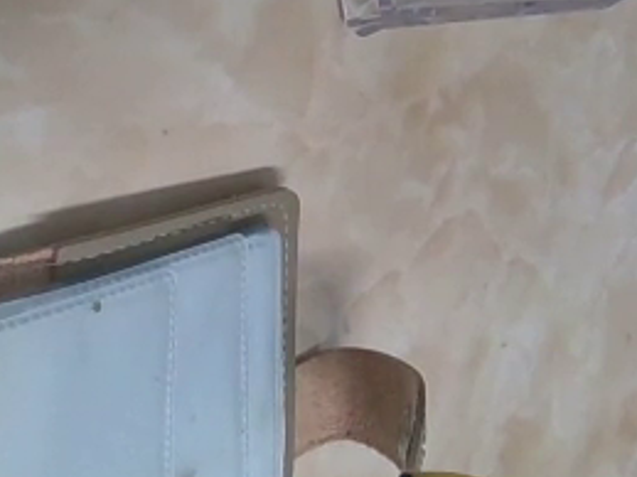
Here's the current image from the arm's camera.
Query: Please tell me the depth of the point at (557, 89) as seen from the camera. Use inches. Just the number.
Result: 10.9
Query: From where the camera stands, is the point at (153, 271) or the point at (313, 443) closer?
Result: point at (153, 271)
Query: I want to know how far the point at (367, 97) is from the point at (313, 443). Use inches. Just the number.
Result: 3.0
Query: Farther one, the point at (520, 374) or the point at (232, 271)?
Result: point at (520, 374)
